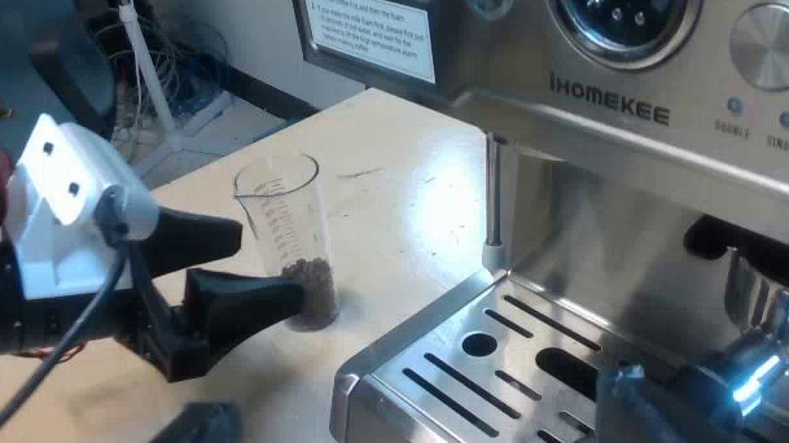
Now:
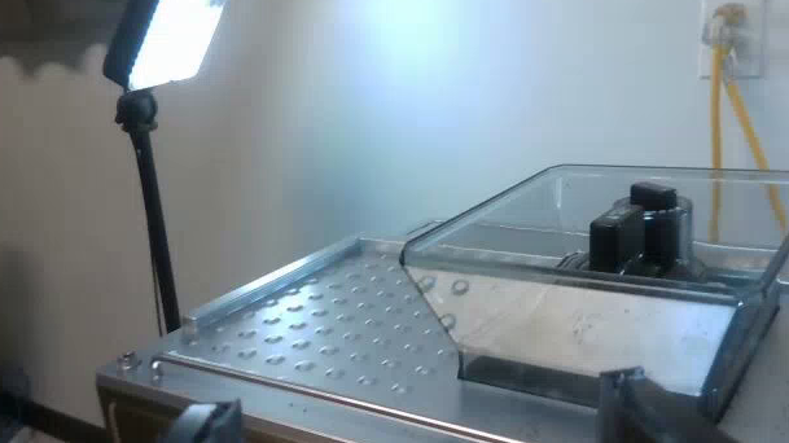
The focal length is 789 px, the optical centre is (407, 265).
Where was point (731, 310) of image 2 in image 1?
out of view
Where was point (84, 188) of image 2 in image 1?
out of view
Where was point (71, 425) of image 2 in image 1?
[266, 92]
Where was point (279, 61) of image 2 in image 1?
out of view
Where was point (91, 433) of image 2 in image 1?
[284, 101]
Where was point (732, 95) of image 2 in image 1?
out of view
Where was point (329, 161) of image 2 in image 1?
out of view
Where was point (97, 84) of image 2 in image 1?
out of view
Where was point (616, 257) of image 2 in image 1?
out of view
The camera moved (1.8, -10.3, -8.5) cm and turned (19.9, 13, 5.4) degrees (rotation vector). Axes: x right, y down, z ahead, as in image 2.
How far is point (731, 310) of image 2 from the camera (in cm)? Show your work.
In image 1: out of view, so can't triangulate
Estimated depth ≈ 25.3 cm
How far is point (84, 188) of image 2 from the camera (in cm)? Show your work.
In image 1: out of view, so can't triangulate
Estimated depth ≈ 189.7 cm
